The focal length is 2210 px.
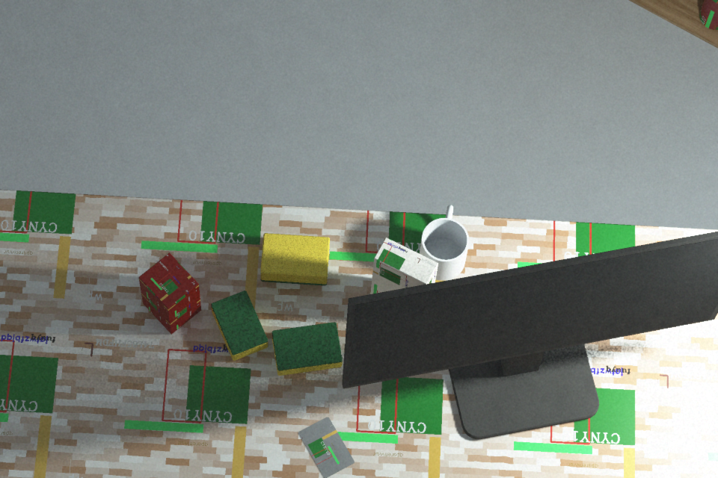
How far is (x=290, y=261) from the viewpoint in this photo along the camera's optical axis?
11.504 ft

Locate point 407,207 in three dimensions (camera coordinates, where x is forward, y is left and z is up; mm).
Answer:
(4469, -98, 64)

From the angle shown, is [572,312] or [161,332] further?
[161,332]

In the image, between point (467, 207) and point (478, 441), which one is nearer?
point (478, 441)

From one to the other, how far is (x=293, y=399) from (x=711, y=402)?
658 mm

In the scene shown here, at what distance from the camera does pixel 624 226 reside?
3592 mm

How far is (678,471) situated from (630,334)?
9.29 inches

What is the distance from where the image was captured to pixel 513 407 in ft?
11.339

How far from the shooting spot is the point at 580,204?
4.484 meters

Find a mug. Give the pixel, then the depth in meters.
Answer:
(446, 245), 3.565 meters

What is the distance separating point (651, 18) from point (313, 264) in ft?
4.693

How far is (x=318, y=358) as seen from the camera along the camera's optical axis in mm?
3455

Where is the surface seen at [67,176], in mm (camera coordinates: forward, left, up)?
(4472, 589, 126)

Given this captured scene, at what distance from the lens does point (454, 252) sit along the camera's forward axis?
11.683 ft

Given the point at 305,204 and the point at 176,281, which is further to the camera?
the point at 305,204

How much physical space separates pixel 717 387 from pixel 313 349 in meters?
0.642

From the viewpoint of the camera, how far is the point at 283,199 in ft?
14.658

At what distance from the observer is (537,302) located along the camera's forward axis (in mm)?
3156
